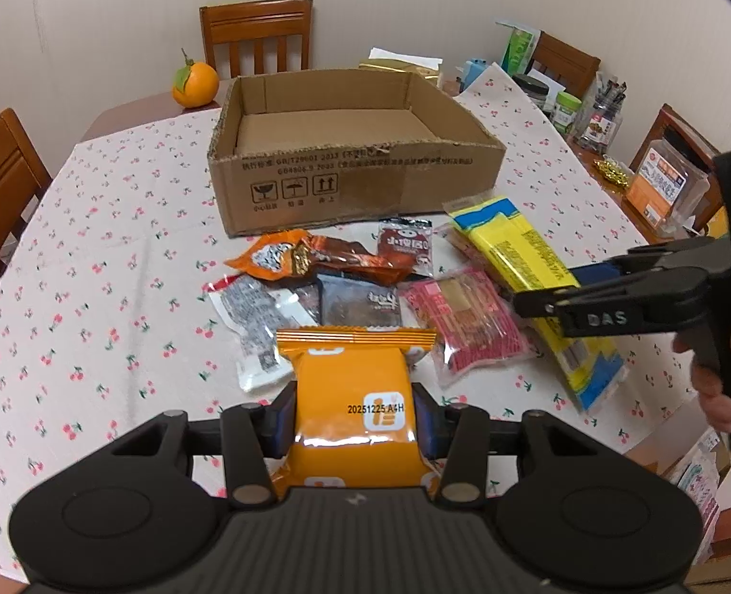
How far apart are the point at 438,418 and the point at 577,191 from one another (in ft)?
1.434

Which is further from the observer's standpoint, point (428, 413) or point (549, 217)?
point (549, 217)

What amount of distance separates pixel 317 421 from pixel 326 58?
4.569 feet

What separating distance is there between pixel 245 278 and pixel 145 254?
11.7cm

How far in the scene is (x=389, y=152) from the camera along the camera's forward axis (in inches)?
10.23

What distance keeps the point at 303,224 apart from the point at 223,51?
1.106 m

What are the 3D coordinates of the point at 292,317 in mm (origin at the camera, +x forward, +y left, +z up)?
(226, 47, -13)

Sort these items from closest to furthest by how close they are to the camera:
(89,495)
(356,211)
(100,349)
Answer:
(89,495), (100,349), (356,211)

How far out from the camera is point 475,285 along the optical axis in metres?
0.248

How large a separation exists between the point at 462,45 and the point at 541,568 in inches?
64.70

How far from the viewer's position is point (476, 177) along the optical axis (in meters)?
0.301

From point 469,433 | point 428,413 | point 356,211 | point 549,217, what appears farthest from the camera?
point 549,217

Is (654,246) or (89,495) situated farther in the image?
(654,246)

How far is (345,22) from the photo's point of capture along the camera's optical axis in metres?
1.024

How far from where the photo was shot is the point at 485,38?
1168 mm

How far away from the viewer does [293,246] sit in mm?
254

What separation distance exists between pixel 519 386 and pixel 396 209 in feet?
0.594

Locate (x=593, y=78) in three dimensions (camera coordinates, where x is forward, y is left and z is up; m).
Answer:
(0.987, -0.906, 0.870)

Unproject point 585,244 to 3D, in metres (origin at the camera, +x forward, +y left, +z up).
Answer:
(0.334, -0.242, 0.058)

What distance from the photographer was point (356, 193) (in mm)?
284

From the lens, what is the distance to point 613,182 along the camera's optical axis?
1.482ft

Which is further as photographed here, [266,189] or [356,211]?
[356,211]

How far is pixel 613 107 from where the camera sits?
439 mm
